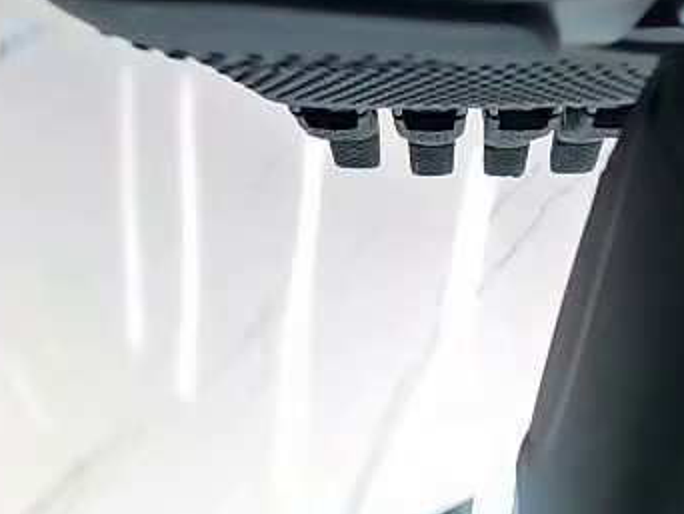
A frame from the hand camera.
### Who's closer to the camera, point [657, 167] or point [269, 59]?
point [657, 167]

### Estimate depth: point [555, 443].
6.1 cm

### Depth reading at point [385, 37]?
6.3 cm

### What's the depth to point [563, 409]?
6.0 cm

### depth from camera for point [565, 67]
6.4 cm

